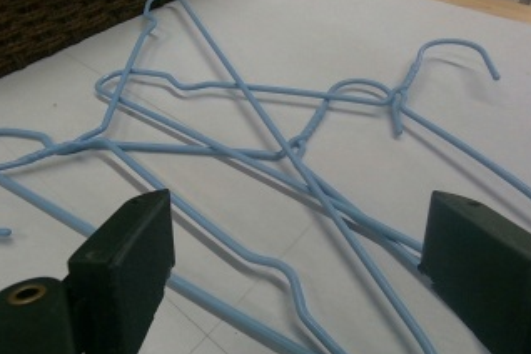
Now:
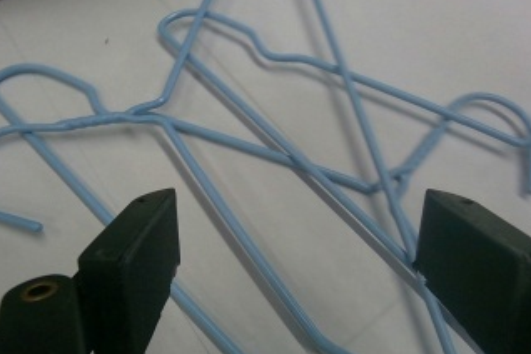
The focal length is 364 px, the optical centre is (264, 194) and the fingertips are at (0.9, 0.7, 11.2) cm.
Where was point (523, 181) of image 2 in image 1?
[394, 128]
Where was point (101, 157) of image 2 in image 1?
[57, 180]
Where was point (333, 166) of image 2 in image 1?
[245, 146]
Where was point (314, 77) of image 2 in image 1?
[223, 96]
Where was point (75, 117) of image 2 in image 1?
[33, 152]
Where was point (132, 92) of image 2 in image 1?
[79, 132]
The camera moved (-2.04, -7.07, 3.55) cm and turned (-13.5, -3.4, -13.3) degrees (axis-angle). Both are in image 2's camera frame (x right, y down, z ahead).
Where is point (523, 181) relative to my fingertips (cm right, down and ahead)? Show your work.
In image 1: (394, 128)
Lens distortion: small
With the camera's turn undone = (394, 128) rotated by (13.5, 3.4, 13.3) degrees = (452, 70)
Disparity in y = 70 - 181 = -111 px
Pixels from centre = 70 - 194 = -124 px
Depth = (focal length * move down - pixels from centre * move ahead) / disparity = (364 * (-7.07) - (-124) * 3.55) / (-111) = (-2573.48 - (-440.2)) / (-111) = -2133.28 / (-111) = 19.2 cm
Right of the camera = (x - centre x) * depth / focal length = (523 - 264) * 19.2 / 364 = 13.7 cm
Down from the camera = (y - centre y) * depth / focal length = (181 - 194) * 19.2 / 364 = -0.7 cm
Offset = (right, down, depth) - fingertips = (13.7, -0.7, 19.2) - (0.9, 0.7, 11.2) = (12.8, -1.4, 8.0) cm
Would closing now pinch that exact spot? no
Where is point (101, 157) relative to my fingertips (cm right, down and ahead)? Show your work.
In image 1: (57, 180)
Lens distortion: small
With the camera's turn undone = (57, 180) rotated by (13.5, 3.4, 13.3) degrees = (94, 47)
Disparity in y = 47 - 157 = -110 px
Pixels from centre = 47 - 194 = -147 px
Depth = (focal length * move down - pixels from centre * move ahead) / disparity = (364 * (-7.07) - (-147) * 3.55) / (-110) = (-2573.48 - (-521.85)) / (-110) = -2051.63 / (-110) = 18.7 cm
Right of the camera = (x - centre x) * depth / focal length = (101 - 264) * 18.7 / 364 = -8.4 cm
Down from the camera = (y - centre y) * depth / focal length = (157 - 194) * 18.7 / 364 = -1.9 cm
Offset = (right, down, depth) - fingertips = (-8.4, -1.9, 18.7) - (0.9, 0.7, 11.2) = (-9.3, -2.6, 7.5) cm
Would closing now pinch that exact spot? no
